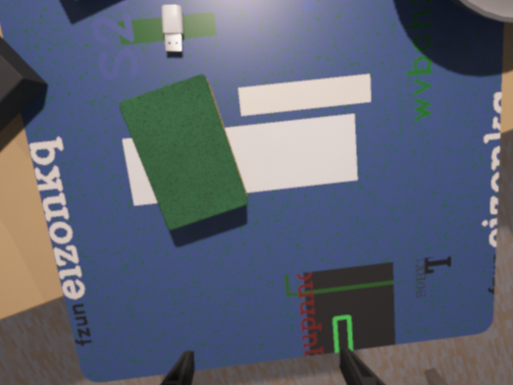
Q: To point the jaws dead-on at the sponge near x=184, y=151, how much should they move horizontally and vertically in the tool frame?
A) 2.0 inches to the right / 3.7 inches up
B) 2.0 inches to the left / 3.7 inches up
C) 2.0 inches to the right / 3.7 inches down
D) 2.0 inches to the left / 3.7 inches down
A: B) 2.0 inches to the left / 3.7 inches up
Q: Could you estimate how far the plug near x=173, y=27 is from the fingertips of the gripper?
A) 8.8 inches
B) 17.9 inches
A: A) 8.8 inches
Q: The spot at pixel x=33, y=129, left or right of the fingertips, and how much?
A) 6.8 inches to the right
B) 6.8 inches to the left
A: B) 6.8 inches to the left
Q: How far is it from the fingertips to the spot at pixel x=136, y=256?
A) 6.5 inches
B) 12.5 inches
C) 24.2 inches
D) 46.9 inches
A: A) 6.5 inches
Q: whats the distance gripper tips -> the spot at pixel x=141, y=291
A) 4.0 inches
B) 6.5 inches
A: B) 6.5 inches
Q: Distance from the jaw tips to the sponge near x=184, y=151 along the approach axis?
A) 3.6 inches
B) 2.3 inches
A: A) 3.6 inches
